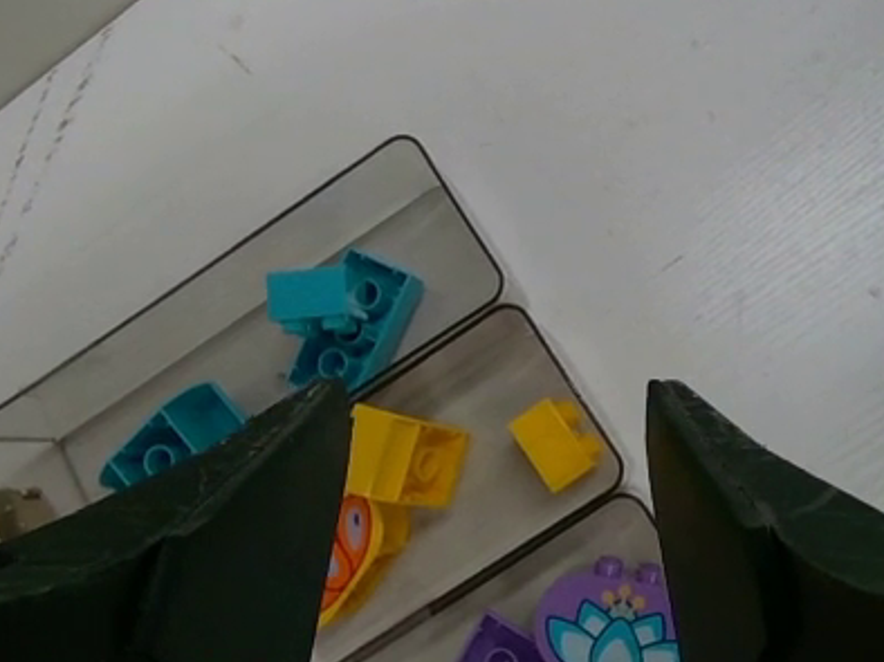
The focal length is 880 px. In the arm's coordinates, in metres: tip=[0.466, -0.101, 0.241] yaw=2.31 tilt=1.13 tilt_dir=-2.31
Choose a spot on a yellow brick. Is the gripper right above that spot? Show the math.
Yellow brick: pixel (559, 452)
Going straight down, the gripper lands at: (614, 461)
Gap right in the picture ≈ -0.018 m
Gap up in the picture ≈ 0.001 m
Picture right, in the arm's axes = (cos(yaw), sin(yaw)) = (cos(2.31), sin(2.31)) = (-0.674, 0.739)
Picture up, in the arm's axes = (-sin(yaw), cos(yaw)) = (-0.739, -0.674)
Move = gap right · picture right + gap up · picture up = -0.018 · (-0.674, 0.739) + 0.001 · (-0.739, -0.674) = (0.011, -0.014) m
Target = tip + move = (0.466, -0.101) + (0.011, -0.014) = (0.477, -0.115) m
Length of the move = √(0.011² + (-0.014)²) = 0.018 m
Lined up (within 0.02 m)? 0.018 < 0.02, so yes
